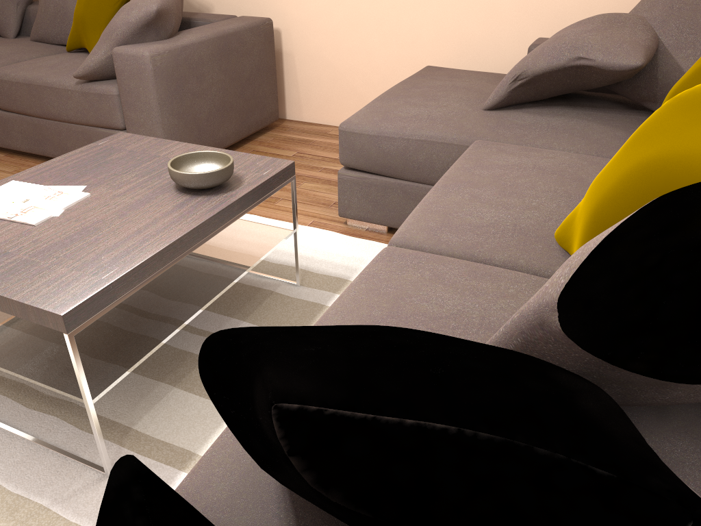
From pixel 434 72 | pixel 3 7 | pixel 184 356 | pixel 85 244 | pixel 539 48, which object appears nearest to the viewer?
pixel 85 244

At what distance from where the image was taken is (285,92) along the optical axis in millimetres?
4526

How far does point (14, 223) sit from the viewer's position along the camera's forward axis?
184 cm

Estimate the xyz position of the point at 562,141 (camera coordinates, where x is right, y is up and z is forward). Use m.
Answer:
(0.86, 0.49, 2.47)

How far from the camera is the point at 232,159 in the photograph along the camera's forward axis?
207cm

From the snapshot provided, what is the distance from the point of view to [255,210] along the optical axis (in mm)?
3222

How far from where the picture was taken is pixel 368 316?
1.41 meters

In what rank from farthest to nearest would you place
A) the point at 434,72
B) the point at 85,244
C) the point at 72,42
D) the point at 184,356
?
the point at 72,42 → the point at 434,72 → the point at 184,356 → the point at 85,244

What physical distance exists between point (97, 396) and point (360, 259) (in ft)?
4.62

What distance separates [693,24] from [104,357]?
8.73 feet

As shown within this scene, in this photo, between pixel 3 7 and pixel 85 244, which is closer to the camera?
pixel 85 244

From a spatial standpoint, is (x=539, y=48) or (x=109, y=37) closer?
(x=539, y=48)

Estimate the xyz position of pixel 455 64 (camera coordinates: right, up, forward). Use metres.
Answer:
(0.68, 1.27, 3.90)

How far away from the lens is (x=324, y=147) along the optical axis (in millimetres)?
4071

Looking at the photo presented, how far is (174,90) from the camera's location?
10.9ft

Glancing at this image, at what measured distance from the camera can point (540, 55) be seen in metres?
2.57

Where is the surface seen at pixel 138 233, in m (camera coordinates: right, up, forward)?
(-0.62, 0.09, 1.78)

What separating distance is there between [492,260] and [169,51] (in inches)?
92.8

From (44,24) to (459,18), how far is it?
2.85 meters

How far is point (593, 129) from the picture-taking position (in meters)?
2.54

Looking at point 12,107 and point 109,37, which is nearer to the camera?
point 109,37

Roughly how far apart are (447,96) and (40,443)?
225cm

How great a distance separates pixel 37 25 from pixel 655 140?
14.4 ft
